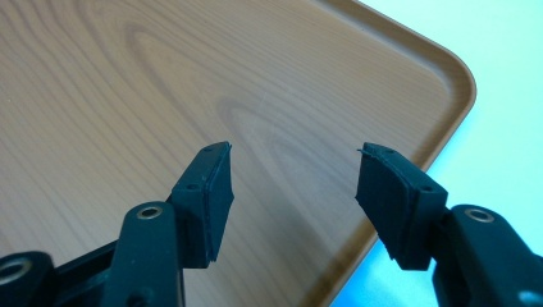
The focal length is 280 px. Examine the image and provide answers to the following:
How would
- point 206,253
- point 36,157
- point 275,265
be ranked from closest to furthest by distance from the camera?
point 206,253
point 275,265
point 36,157

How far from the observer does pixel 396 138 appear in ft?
0.51

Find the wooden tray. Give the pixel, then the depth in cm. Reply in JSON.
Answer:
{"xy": [128, 83], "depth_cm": 17.4}

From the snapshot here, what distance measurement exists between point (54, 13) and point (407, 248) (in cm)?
26.8

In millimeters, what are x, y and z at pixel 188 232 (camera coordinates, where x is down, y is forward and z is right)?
(20, 72, -21)

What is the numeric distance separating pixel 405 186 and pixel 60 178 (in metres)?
0.16

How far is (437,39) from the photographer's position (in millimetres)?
198

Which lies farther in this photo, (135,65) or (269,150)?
(135,65)

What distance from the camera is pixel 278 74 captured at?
0.18m

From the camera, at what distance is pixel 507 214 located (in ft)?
0.46

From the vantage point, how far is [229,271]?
0.411 ft

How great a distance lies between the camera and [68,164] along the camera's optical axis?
14.9 centimetres

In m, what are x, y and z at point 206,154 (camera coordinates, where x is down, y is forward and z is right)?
(0.000, 0.091, -0.021)

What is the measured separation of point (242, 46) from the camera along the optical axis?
0.19 m

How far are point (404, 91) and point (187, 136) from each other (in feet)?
0.44

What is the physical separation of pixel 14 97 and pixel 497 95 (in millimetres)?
300

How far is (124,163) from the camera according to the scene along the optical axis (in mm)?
150

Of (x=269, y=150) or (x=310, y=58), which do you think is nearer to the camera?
(x=269, y=150)
